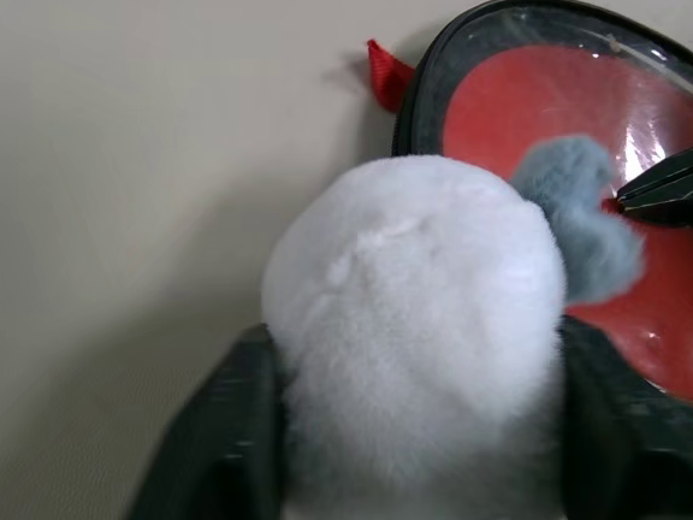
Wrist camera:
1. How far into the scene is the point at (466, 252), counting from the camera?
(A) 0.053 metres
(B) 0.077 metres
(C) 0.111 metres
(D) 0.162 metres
(B)
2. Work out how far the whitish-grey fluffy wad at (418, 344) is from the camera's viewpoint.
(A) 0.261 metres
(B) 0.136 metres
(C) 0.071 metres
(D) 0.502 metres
(C)
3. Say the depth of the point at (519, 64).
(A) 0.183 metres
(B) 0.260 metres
(A)
